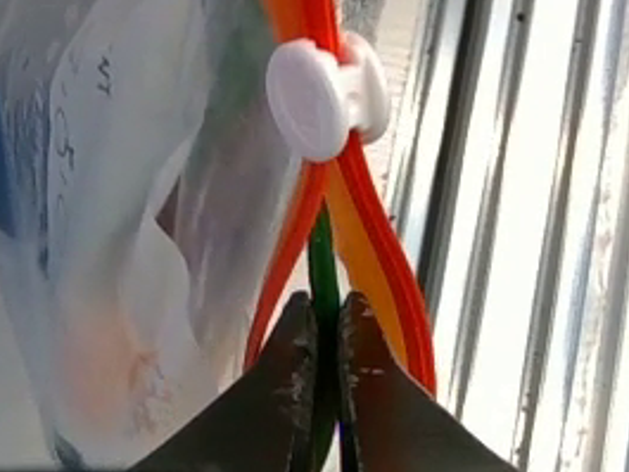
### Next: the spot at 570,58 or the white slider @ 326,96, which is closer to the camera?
white slider @ 326,96

